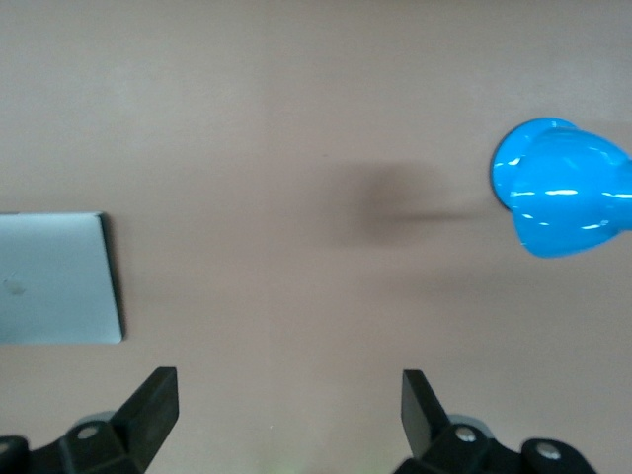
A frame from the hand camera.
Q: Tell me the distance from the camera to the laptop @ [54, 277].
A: 57.9 cm
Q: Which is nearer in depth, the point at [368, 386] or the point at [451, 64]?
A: the point at [451, 64]
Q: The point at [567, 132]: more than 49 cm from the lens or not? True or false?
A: false
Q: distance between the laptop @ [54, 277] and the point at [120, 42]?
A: 35.9 cm
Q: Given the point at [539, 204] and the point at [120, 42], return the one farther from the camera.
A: the point at [120, 42]
